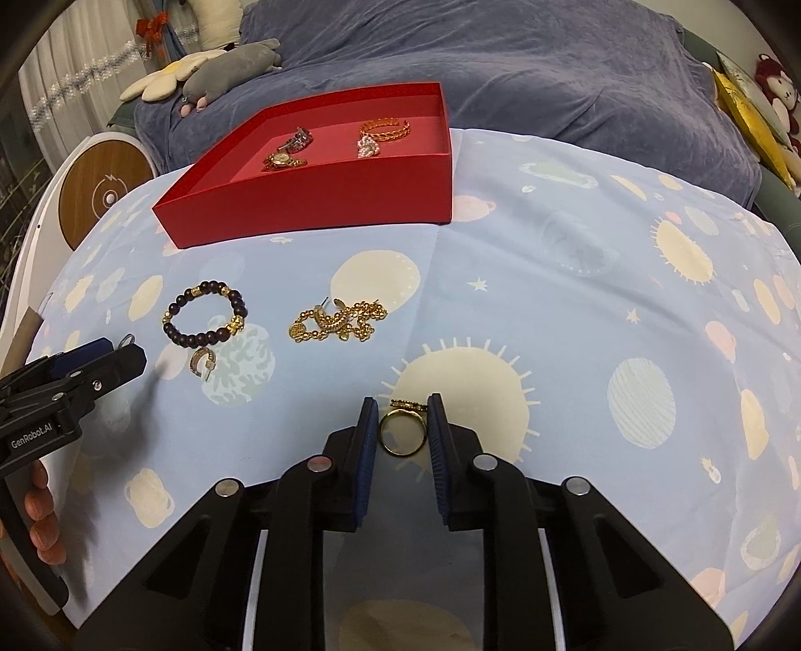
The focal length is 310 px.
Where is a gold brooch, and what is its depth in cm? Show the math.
Pixel: (346, 322)
Opposite edges: (338, 299), (338, 337)
Size in the image = 337 − 299 = 38 px
True size ≈ 2.0 cm
Depth = focal length × true size ÷ size in the image = 310 × 2.0 ÷ 38 = 16.3 cm
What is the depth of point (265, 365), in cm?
14.6
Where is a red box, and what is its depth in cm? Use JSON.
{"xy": [224, 197], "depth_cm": 17.5}
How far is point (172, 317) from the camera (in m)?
0.172
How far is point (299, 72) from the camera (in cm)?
70.7
